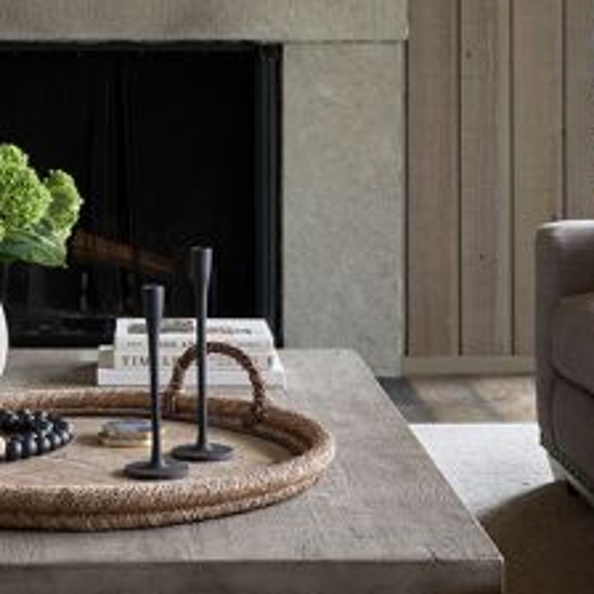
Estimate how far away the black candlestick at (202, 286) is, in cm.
277.3
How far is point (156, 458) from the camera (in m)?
2.654
